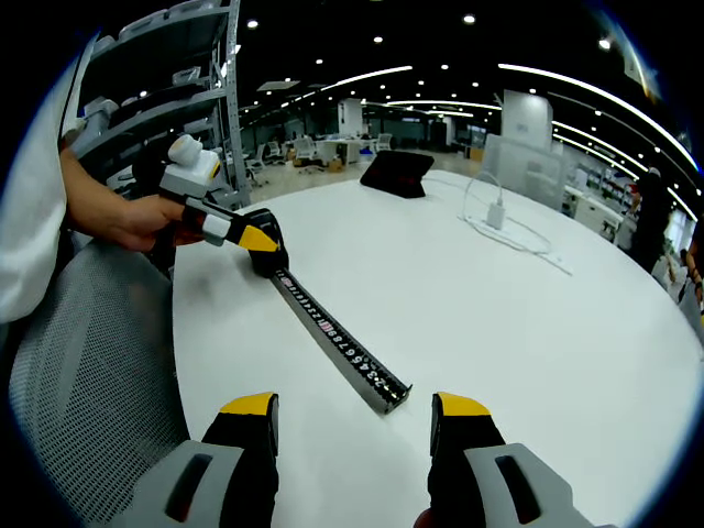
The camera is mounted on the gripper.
- Which is closer: the point at x=524, y=191, the point at x=433, y=252?
- the point at x=433, y=252
- What depth does the camera see the point at x=535, y=358 at? Use inches.
- 6.8in
- Please tell me the depth of the point at x=393, y=251 as seen from the camera. Use inches.
- 13.0in
